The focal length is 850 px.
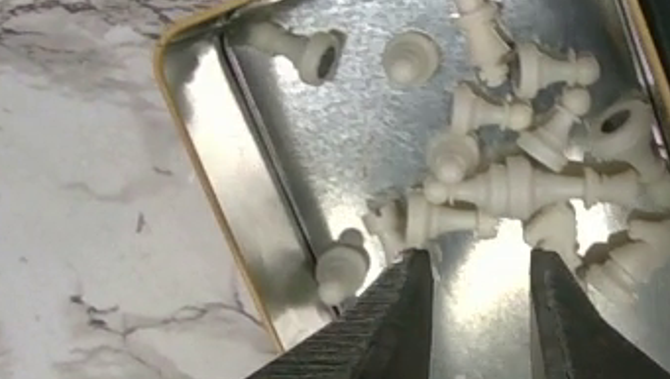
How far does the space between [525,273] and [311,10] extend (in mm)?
102

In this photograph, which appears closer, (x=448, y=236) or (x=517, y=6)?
(x=517, y=6)

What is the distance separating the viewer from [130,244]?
0.290 meters

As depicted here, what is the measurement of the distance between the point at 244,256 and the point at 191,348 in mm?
54

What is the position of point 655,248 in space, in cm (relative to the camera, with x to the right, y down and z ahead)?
(9.5, 1.8, 24.2)

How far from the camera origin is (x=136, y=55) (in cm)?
27.0

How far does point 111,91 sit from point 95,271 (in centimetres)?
6.0

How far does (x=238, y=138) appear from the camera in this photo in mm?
260

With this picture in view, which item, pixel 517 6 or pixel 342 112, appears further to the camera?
pixel 342 112

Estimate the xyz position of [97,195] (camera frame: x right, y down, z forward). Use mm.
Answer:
(-72, 2, 287)

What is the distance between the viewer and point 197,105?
0.257 meters

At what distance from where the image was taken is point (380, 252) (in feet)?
0.880

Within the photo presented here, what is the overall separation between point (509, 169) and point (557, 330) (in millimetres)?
142

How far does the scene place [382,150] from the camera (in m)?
0.260

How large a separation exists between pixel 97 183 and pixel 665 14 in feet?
0.591

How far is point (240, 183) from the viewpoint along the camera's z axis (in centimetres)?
26.9

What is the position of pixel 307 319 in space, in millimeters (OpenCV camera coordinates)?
(-7, 39, 267)

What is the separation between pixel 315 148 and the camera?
26.4 cm

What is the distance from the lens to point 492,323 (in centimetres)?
26.9

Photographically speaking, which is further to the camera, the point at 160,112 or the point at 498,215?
the point at 160,112

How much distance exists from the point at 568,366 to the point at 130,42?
208 mm
